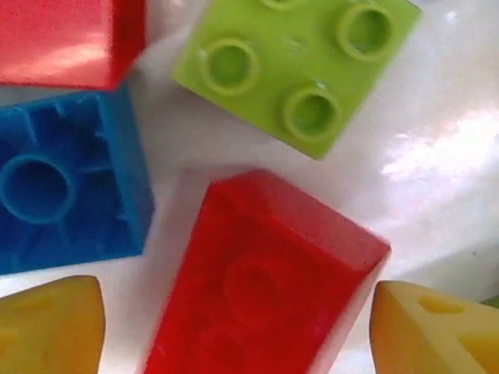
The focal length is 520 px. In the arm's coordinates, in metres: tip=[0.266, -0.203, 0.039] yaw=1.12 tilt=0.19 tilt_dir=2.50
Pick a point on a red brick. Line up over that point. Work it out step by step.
Red brick: at (256, 309)
Spot straight below the gripper: (238, 305)
Error right in the picture ~ 0.003 m
Error up in the picture ~ 0.004 m
Picture right, in the arm's axes = (cos(yaw), sin(yaw)) = (cos(1.12), sin(1.12)) = (0.436, 0.900)
Picture up, in the arm's axes = (-sin(yaw), cos(yaw)) = (-0.900, 0.436)
Move = error right * picture right + error up * picture up = 0.003 * (0.436, 0.900) + 0.004 * (-0.900, 0.436) = (-0.002, 0.004) m
Target = tip + move = (0.266, -0.203) + (-0.002, 0.004) = (0.264, -0.199) m
Length of the move = sqrt((-0.002)**2 + 0.004**2) = 0.004 m
Lined up already (within 0.02 m)? 0.004 < 0.02, so yes
